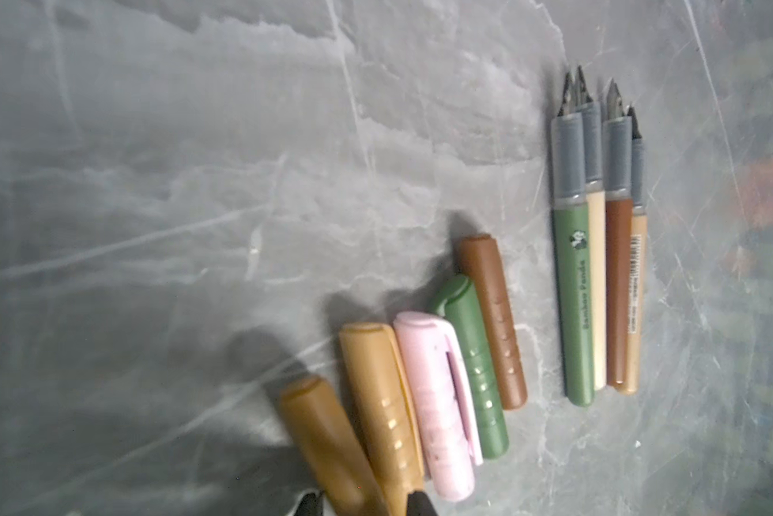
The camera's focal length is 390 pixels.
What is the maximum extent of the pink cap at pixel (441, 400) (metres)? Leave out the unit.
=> 0.057
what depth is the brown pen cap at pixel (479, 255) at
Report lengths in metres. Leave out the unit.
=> 0.116
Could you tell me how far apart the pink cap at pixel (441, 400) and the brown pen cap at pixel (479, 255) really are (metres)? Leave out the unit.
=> 0.041
